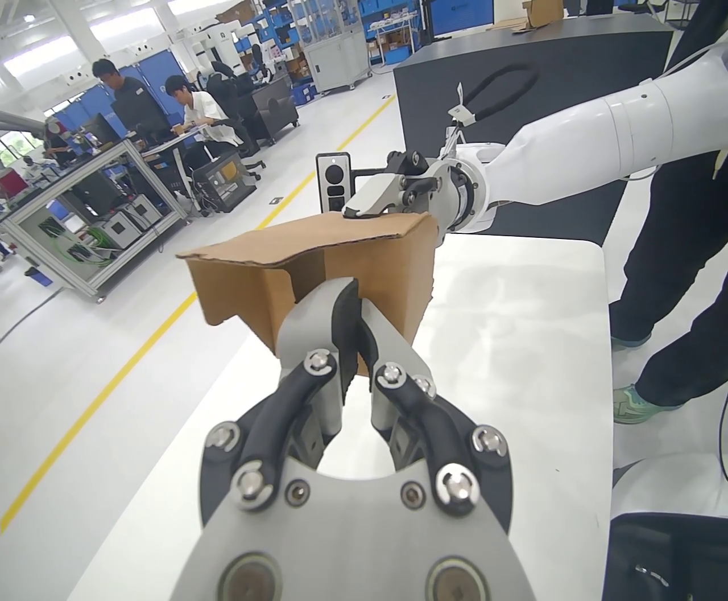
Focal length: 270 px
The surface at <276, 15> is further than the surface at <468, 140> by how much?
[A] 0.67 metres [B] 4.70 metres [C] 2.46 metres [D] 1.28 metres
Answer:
[B]
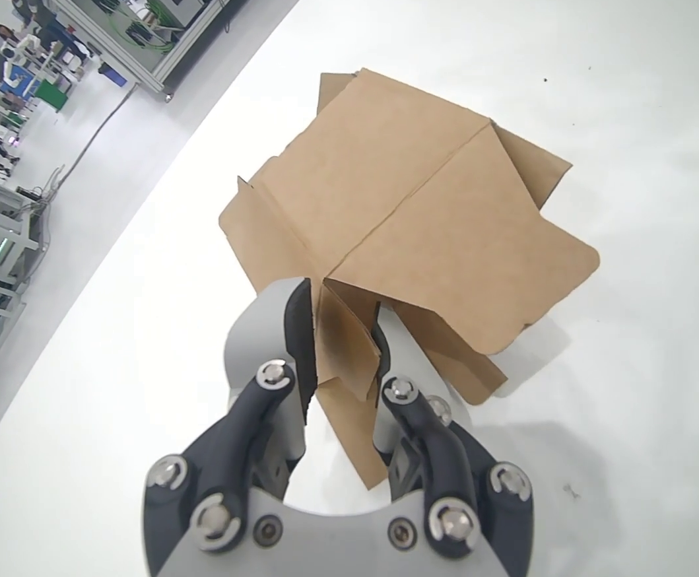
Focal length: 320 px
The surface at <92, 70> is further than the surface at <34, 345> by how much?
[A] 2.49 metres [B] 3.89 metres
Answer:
[A]
